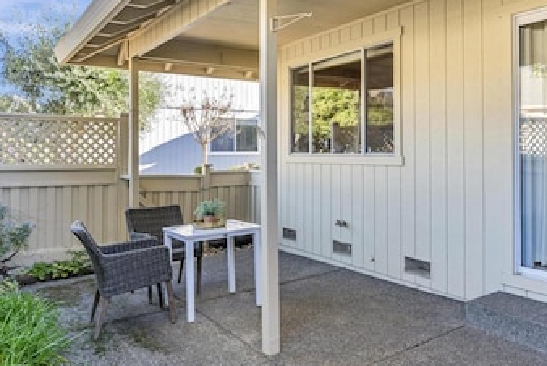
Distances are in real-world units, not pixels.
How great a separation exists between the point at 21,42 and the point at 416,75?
10.4 meters

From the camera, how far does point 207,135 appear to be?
45.2 ft

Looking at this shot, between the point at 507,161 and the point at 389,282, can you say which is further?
the point at 389,282

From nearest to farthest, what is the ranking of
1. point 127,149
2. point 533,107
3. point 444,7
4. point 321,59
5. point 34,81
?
1. point 533,107
2. point 444,7
3. point 321,59
4. point 127,149
5. point 34,81

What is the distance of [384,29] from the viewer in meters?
4.82

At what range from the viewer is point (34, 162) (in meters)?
6.58

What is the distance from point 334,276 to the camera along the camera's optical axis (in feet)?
17.2

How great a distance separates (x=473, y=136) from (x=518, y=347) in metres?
1.72

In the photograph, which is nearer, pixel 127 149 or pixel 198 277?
pixel 198 277

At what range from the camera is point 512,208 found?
3.58 m

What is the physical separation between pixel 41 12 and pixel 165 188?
7.49 metres

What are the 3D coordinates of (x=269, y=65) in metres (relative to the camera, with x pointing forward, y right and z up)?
(3.31, -0.01, 0.80)

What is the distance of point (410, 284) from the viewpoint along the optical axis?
15.3ft

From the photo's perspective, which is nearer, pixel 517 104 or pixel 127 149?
pixel 517 104

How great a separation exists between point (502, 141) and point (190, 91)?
11.9 m

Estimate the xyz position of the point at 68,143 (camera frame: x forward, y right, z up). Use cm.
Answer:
(675, -256, 53)

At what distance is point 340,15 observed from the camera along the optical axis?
4.94 m

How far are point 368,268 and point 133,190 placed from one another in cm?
321

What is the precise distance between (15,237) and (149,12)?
3.09 metres

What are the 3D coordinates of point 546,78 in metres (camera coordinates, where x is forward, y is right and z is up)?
(3.39, 2.11, 0.81)

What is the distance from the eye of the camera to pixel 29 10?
39.5ft

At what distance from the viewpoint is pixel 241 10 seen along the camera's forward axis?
4.68 m

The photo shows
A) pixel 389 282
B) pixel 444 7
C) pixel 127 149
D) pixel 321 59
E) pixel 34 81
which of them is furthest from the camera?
pixel 34 81
